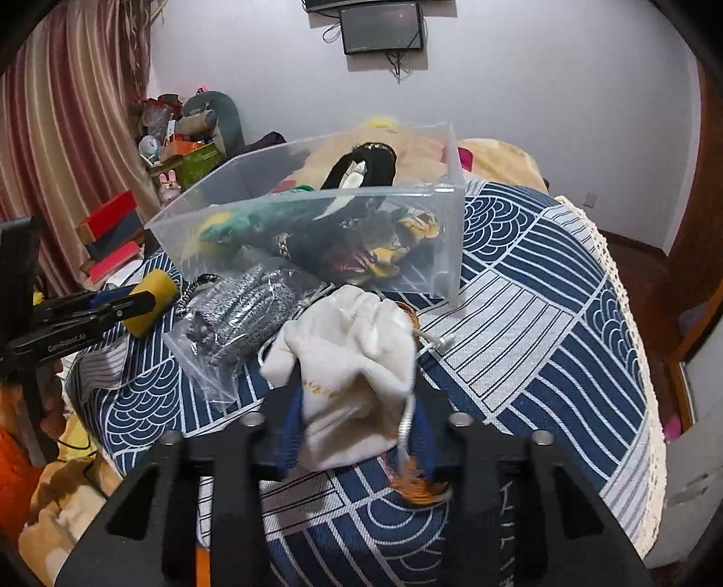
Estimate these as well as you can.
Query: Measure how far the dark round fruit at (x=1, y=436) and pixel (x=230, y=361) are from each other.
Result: dark round fruit not found
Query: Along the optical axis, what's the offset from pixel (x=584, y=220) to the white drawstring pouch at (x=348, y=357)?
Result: about -0.097 m
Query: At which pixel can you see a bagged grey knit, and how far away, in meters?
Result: (x=244, y=312), 0.154 m
